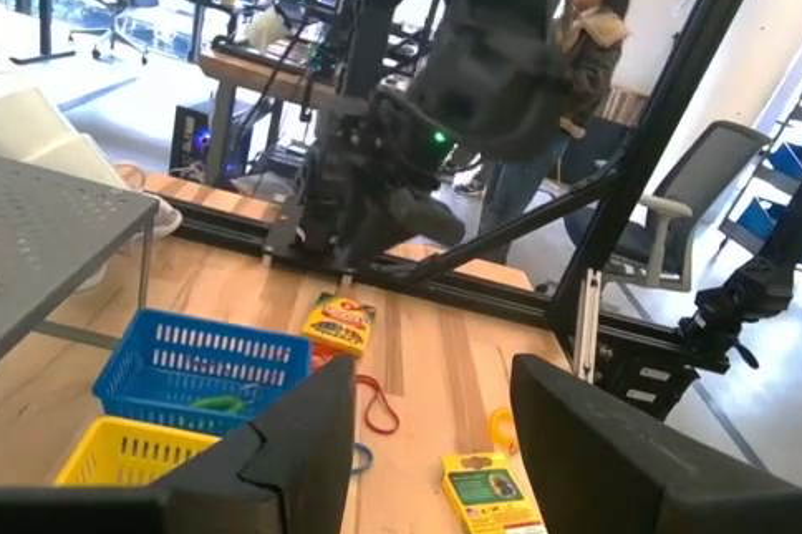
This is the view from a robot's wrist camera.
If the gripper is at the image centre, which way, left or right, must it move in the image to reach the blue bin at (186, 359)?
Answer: Left
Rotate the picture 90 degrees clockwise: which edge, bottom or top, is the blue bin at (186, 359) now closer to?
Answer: Top
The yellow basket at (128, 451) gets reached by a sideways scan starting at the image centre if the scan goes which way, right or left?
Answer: Left
